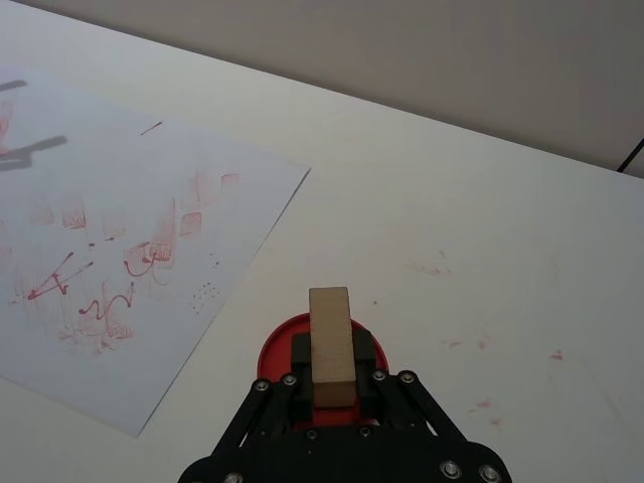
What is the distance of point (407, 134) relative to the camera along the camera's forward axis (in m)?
0.317

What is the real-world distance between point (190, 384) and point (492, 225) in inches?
8.58

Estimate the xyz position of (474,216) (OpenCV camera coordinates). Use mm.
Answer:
(106, -17, 279)

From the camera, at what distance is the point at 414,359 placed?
0.221 meters

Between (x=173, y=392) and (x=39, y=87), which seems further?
(x=39, y=87)

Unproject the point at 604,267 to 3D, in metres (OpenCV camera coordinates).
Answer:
(0.191, 0.018, 0.268)

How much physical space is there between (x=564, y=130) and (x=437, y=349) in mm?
264

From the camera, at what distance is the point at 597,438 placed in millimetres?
209

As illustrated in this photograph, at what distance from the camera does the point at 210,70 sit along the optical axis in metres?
0.335

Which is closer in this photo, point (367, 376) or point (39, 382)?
point (367, 376)

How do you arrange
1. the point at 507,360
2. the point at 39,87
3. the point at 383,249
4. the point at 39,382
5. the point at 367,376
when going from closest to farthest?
the point at 367,376, the point at 39,382, the point at 507,360, the point at 383,249, the point at 39,87

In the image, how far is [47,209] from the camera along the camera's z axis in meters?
0.248

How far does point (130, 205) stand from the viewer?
0.255 meters

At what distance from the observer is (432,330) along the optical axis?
23.1cm

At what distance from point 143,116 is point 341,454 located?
0.934 feet

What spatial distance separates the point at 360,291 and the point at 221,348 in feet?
0.283

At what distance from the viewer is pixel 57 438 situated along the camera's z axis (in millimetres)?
185

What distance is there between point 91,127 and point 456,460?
0.311 meters

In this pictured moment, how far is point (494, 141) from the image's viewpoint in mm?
323

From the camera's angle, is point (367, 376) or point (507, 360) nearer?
point (367, 376)

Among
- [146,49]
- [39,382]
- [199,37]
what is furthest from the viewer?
[199,37]

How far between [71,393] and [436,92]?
1.184 feet

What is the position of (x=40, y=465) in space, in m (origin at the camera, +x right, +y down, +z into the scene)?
(-0.129, 0.102, 0.179)
